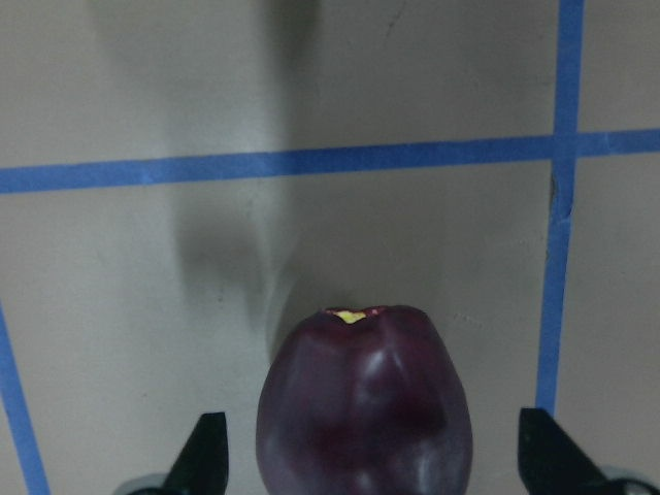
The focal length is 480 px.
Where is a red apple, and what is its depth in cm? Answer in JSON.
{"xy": [363, 415], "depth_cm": 16.0}
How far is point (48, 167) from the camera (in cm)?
16.9
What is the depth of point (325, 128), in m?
0.175
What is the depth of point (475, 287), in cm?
20.0
